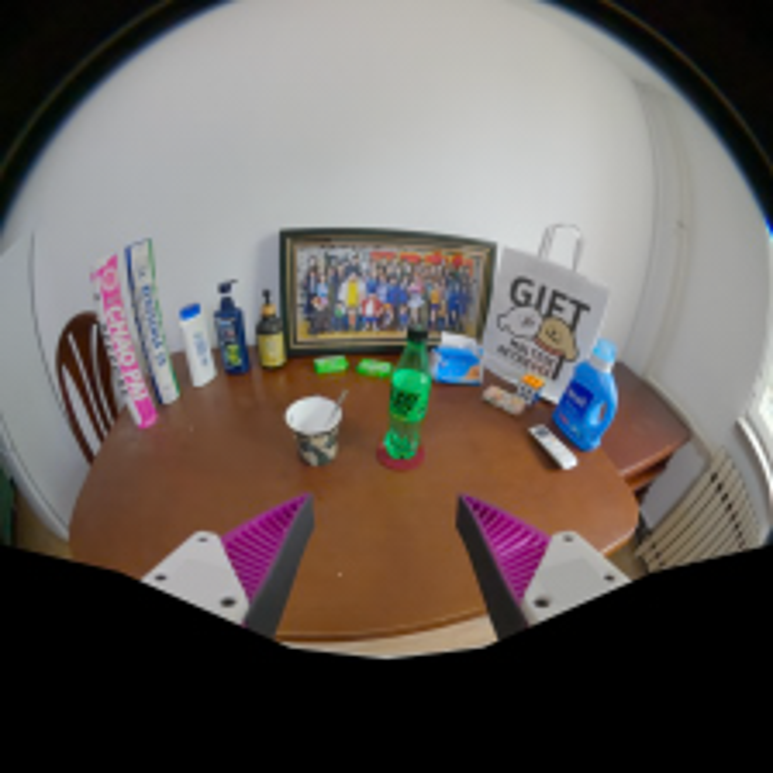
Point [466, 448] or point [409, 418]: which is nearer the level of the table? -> It's point [466, 448].
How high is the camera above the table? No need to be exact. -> The camera is at 41 cm.
